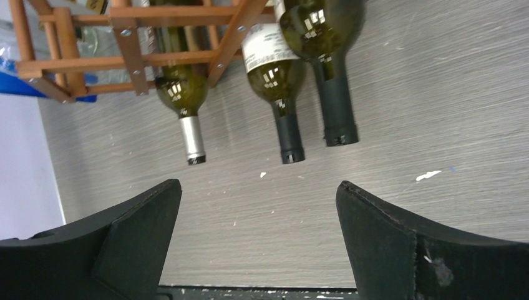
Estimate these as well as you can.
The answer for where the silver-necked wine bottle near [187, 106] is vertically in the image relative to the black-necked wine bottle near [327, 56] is down.
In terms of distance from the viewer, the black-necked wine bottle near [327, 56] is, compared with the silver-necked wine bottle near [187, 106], closer.
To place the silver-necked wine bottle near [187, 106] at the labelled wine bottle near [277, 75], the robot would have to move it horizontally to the right in the image.
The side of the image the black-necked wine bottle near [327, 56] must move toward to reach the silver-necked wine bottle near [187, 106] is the left.
